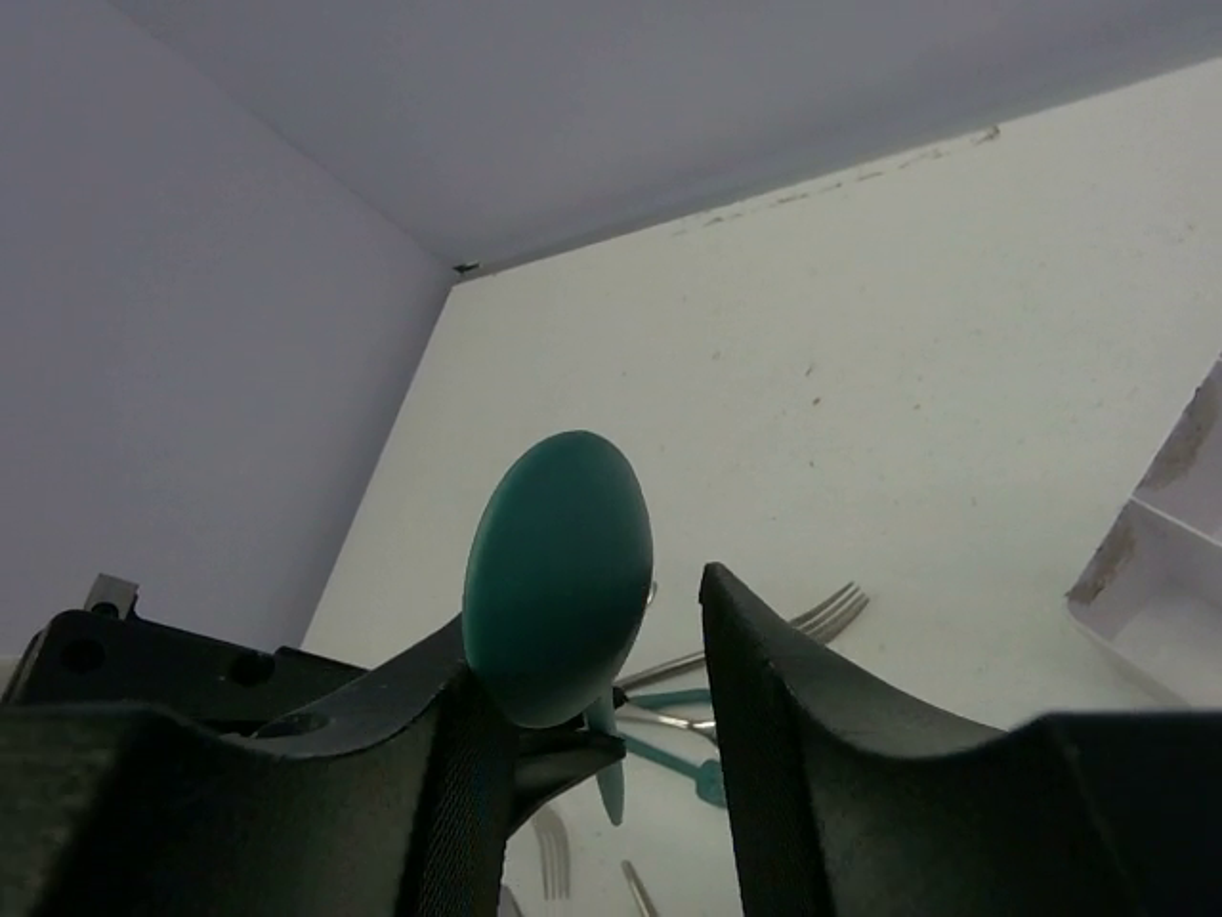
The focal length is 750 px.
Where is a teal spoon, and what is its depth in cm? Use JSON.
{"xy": [562, 553], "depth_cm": 10.3}
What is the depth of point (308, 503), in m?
0.868
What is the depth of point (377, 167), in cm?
83.4
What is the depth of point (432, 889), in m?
0.069
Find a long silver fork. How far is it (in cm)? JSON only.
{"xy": [548, 826], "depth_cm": 49.5}
